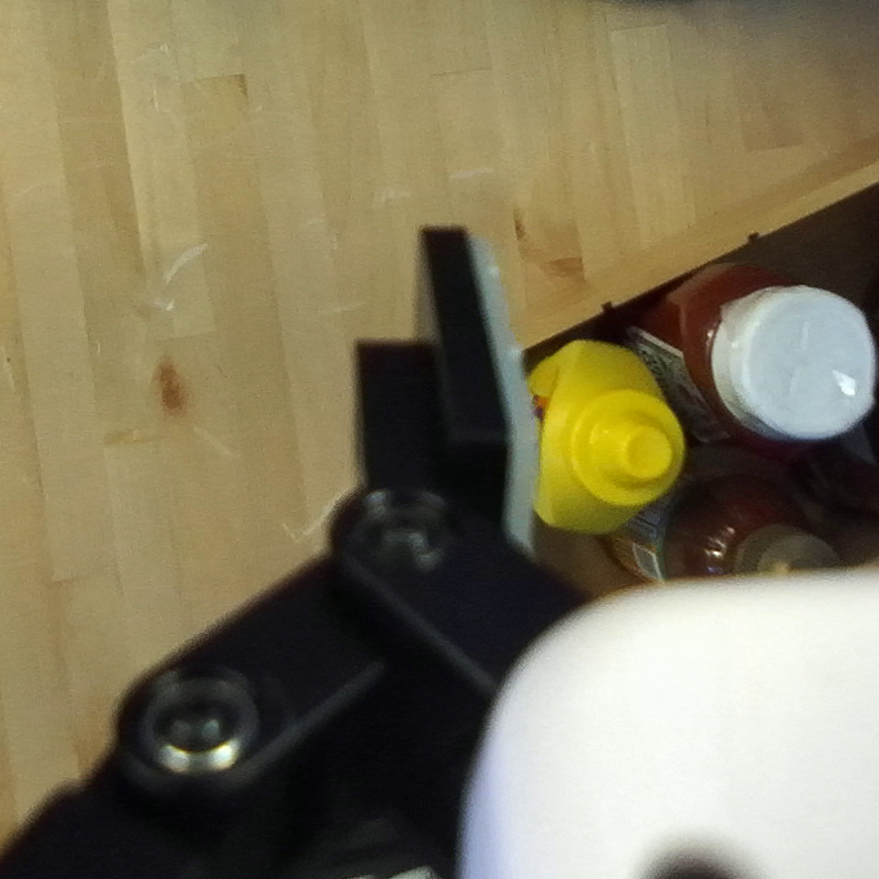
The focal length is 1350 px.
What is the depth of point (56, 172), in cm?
59.6
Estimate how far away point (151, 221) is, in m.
0.599
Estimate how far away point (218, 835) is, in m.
0.099
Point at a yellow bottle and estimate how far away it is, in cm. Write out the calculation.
Location: (608, 442)
Edges: (603, 343), (613, 530)
Size in the image = sqrt((613 - 603)**2 + (530 - 343)**2) = 187 px
True size ~ 6.7 cm
Distance from the camera = focal length * true size / size in the image = 1350 * 6.7 / 187 = 48.4 cm
